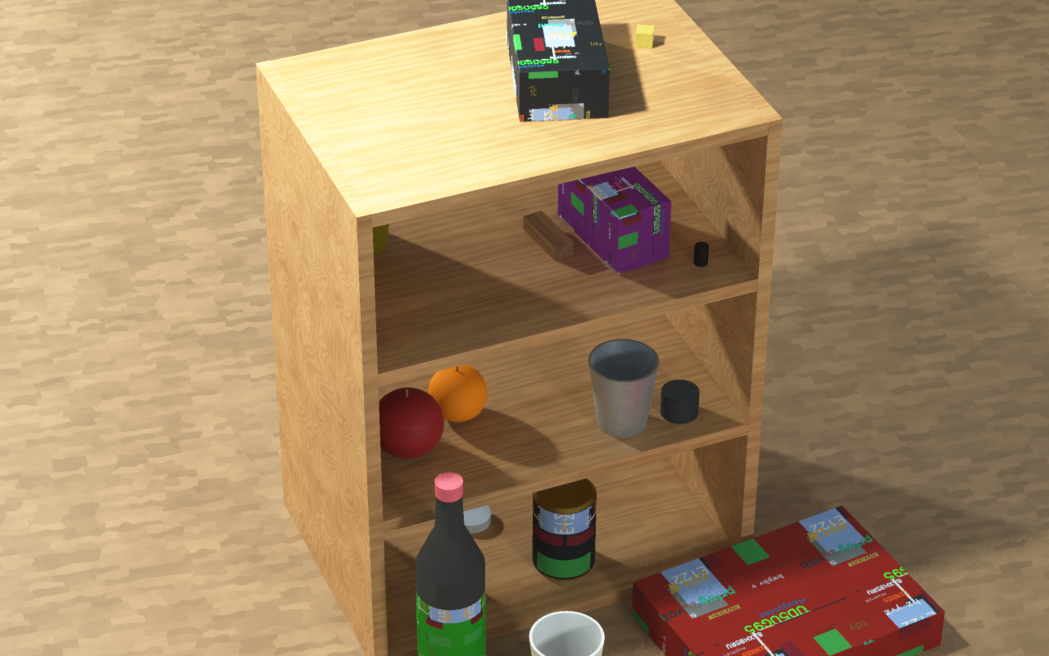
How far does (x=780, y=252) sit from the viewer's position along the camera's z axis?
12.475 ft

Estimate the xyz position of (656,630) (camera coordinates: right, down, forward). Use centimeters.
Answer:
(15.1, 34.7, 316.7)

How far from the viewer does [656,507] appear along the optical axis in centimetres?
334.8

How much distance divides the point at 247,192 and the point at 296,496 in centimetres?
73.7

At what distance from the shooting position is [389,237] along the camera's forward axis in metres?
3.093

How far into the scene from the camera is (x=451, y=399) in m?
3.114

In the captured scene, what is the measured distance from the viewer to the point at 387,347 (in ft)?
9.615

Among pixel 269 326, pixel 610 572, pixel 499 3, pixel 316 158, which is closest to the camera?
pixel 316 158

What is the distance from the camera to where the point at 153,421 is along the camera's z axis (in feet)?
11.494

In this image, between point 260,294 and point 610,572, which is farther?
point 260,294

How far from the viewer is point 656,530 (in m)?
3.313

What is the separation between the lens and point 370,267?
2.809 meters

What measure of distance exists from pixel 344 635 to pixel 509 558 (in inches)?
8.75

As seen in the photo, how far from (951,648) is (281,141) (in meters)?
0.963

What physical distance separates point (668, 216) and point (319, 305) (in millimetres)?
393

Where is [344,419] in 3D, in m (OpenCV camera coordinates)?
(-0.195, 0.099, 3.000)

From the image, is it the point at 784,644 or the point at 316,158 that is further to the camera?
the point at 784,644
